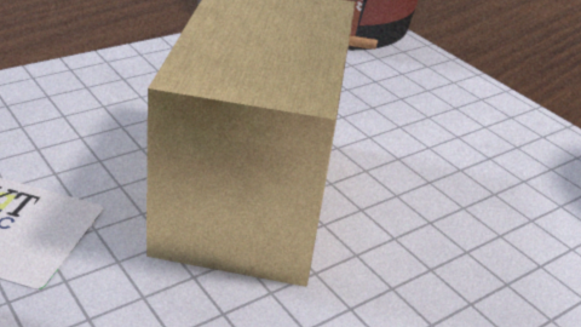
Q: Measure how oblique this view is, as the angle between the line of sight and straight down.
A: 55°.
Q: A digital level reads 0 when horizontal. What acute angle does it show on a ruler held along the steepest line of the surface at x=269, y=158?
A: 90°.
